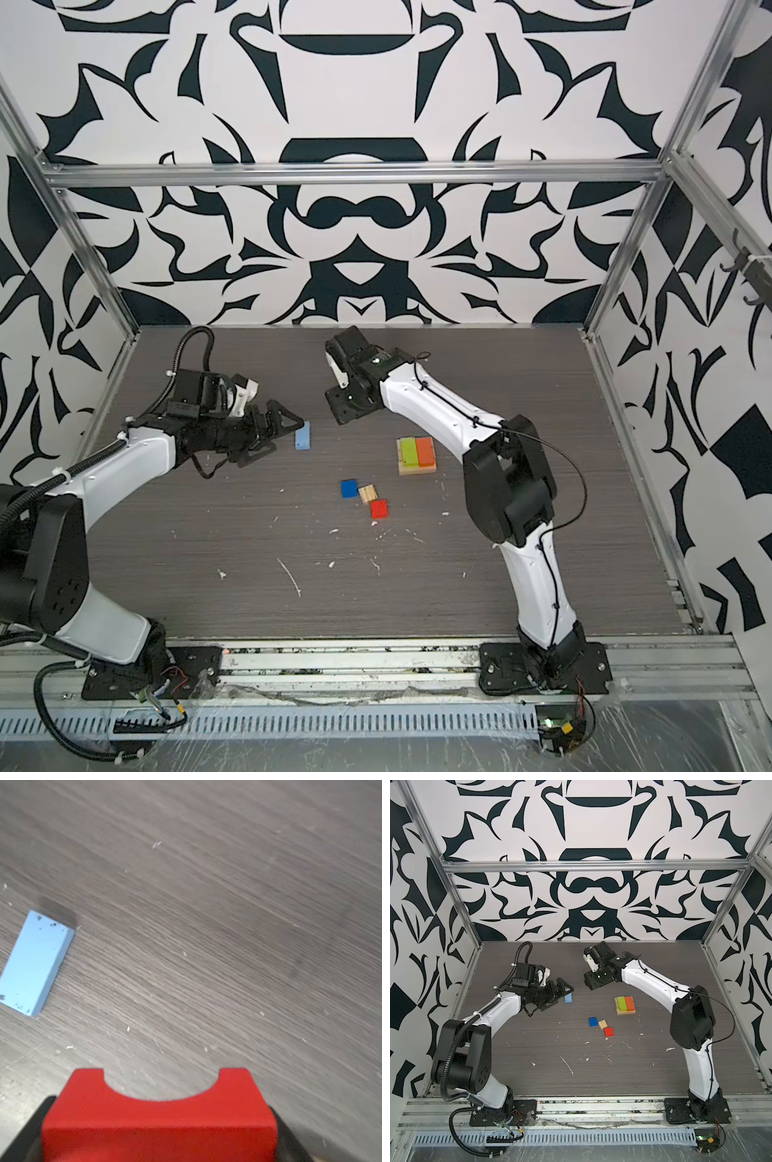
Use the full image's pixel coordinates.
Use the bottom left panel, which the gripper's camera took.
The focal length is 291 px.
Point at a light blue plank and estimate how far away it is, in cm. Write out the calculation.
Location: (35, 961)
Opposite edges: (10, 954), (57, 974)
Apparent size = √((57 − 10)² + (974 − 954)²) = 51 px
Actual size ≈ 3.3 cm
Depth = focal length × actual size / apparent size = 291 × 3.3 / 51 = 18.8 cm
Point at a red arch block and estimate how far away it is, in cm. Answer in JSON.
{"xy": [158, 1140], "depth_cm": 7.2}
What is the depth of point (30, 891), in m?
0.21
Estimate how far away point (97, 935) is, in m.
0.21
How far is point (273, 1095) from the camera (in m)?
0.20
